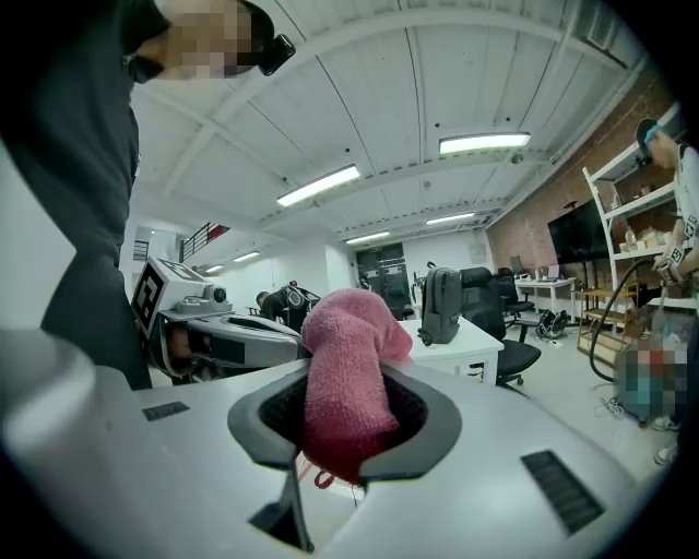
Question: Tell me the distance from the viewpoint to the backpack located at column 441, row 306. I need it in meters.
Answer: 0.784 meters

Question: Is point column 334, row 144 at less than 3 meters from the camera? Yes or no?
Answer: yes

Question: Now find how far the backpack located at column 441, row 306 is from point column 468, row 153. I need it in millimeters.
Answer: 2745 millimeters

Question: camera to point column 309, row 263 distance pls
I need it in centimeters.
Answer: 444.5 centimeters

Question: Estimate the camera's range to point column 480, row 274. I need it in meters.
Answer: 1.327 meters

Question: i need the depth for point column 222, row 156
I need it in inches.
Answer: 60.1 inches

